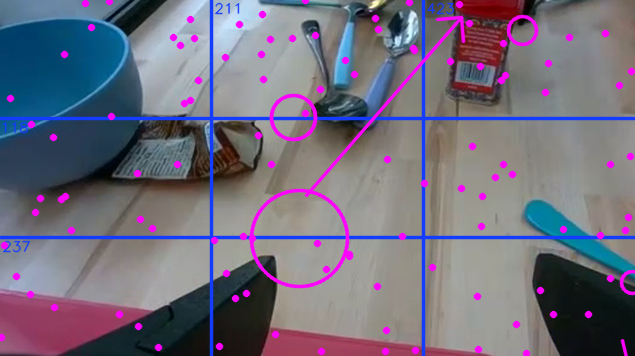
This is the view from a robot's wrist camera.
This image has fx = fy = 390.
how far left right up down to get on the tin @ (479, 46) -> Right 0.07 m / up 0.07 m
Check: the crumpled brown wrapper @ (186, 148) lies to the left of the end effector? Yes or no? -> Yes
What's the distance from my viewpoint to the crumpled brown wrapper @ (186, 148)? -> 0.30 m
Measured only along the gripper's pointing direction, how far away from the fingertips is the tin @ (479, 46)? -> 0.22 m
